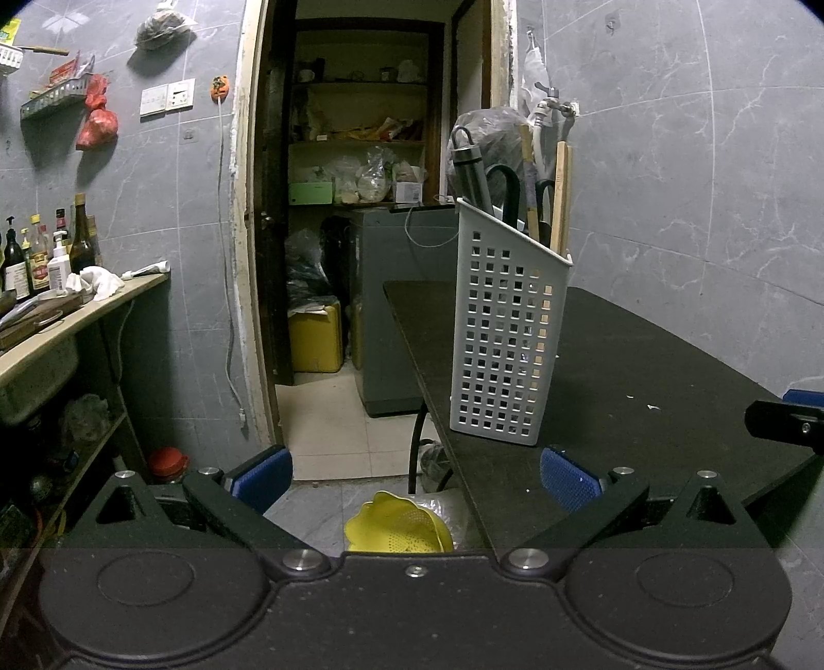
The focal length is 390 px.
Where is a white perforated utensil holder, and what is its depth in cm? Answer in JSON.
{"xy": [507, 330], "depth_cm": 26.6}
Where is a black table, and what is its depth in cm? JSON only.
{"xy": [644, 371], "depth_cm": 42.6}
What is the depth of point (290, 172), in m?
1.97
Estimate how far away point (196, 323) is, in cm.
98.9
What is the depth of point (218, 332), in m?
1.01
